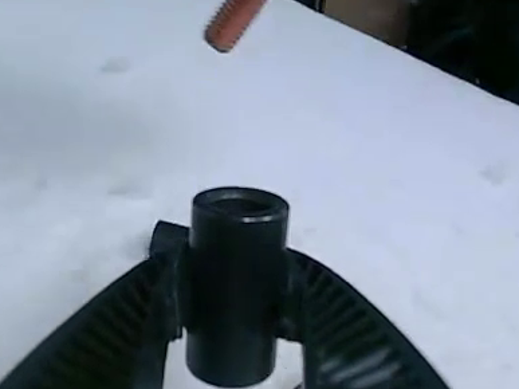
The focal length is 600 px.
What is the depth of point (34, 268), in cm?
25.3
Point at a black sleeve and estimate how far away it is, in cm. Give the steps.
Position in the image: (238, 282)
Edges: (230, 388), (240, 188)
Size in pixels = sqrt((240 - 230)^2 + (388 - 188)^2) = 200 px
Real size: about 4.2 cm
Depth = focal length * real size / size in pixels = 600 * 4.2 / 200 = 12.6 cm
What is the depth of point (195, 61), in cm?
41.6
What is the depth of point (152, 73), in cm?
39.4
